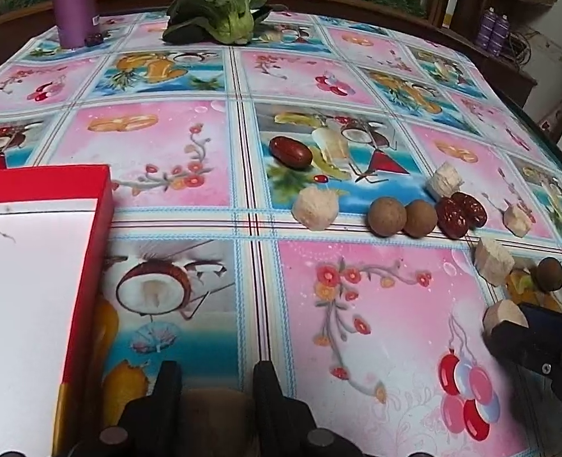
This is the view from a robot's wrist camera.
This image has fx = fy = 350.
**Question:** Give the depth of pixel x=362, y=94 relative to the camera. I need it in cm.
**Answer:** 32.9 centimeters

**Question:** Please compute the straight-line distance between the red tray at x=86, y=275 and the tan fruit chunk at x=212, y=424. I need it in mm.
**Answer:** 73 millimeters

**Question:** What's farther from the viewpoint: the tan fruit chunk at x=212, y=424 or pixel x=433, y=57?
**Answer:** pixel x=433, y=57

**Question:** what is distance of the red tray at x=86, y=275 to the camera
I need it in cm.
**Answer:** 11.5 centimeters

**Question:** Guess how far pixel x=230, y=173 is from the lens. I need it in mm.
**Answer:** 203 millimeters

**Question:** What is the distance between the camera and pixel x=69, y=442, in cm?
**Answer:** 7.8 centimeters

